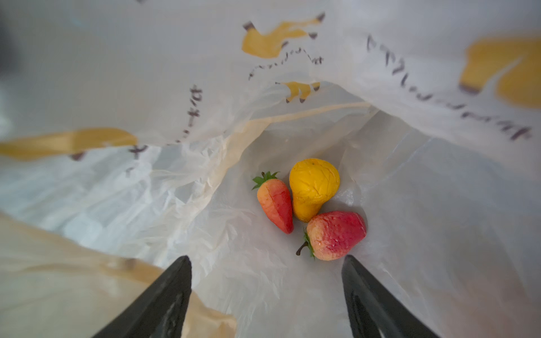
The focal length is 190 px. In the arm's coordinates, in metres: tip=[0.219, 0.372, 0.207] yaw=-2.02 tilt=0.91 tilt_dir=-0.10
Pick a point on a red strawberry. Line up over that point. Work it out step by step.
Red strawberry: at (273, 193)
Where the gripper would land: (317, 251)
Offset right in the picture ≈ -0.051 m
Offset up in the picture ≈ 0.070 m
Picture right, in the arm's axes = (cos(yaw), sin(yaw)) = (cos(-2.02), sin(-2.02)) = (-0.434, -0.901)
Picture up, in the arm's axes = (-sin(yaw), cos(yaw)) = (0.901, -0.434)
Move = offset right * picture right + offset up * picture up = -0.051 * (-0.434, -0.901) + 0.070 * (0.901, -0.434) = (0.085, 0.016) m
Target = tip + move = (0.219, 0.372) + (0.085, 0.016) = (0.304, 0.388) m
Length of the move = sqrt(0.085^2 + 0.016^2) = 0.086 m
Lined up before moving (within 0.02 m)? 0.086 >= 0.02, so no
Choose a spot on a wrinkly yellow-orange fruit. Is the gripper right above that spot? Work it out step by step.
Wrinkly yellow-orange fruit: at (314, 177)
Where the gripper would land: (317, 251)
Offset right in the picture ≈ 0.008 m
Offset up in the picture ≈ 0.080 m
Picture right, in the arm's axes = (cos(yaw), sin(yaw)) = (cos(-2.02), sin(-2.02)) = (-0.434, -0.901)
Picture up, in the arm's axes = (-sin(yaw), cos(yaw)) = (0.901, -0.434)
Move = offset right * picture right + offset up * picture up = 0.008 * (-0.434, -0.901) + 0.080 * (0.901, -0.434) = (0.069, -0.042) m
Target = tip + move = (0.219, 0.372) + (0.069, -0.042) = (0.288, 0.330) m
Length of the move = sqrt(0.069^2 + (-0.042)^2) = 0.081 m
Lined up (within 0.02 m)? 0.081 >= 0.02, so no
